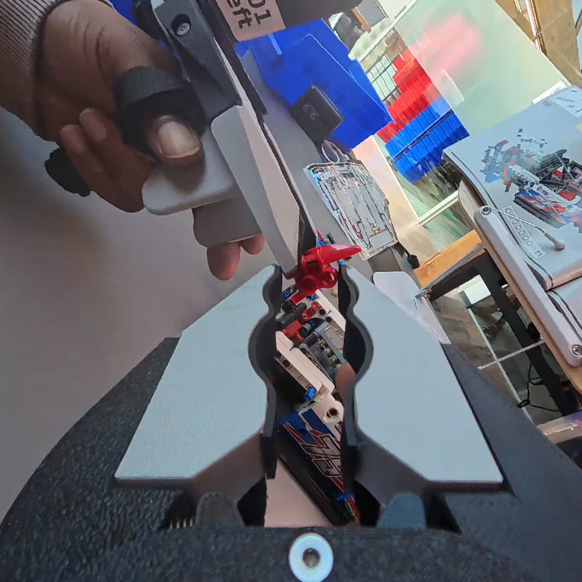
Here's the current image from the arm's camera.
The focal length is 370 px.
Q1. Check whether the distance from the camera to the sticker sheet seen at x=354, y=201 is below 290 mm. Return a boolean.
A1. false

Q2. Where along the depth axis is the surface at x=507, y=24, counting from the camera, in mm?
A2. approx. 3999 mm

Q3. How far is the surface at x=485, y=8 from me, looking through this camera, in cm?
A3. approx. 417.5 cm

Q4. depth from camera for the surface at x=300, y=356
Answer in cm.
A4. approx. 24.4 cm

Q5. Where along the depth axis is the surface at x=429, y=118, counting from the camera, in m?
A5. approx. 4.732 m

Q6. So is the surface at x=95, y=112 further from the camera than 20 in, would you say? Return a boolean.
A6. false

